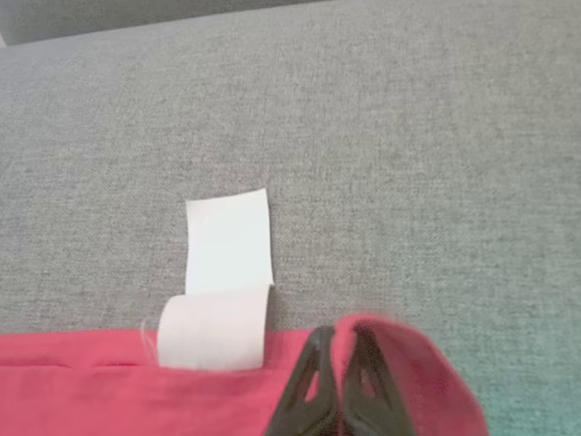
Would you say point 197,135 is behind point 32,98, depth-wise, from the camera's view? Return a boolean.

False

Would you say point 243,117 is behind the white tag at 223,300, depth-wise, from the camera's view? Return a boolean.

True

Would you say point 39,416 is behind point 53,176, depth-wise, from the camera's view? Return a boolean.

False

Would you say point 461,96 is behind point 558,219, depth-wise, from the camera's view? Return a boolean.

True

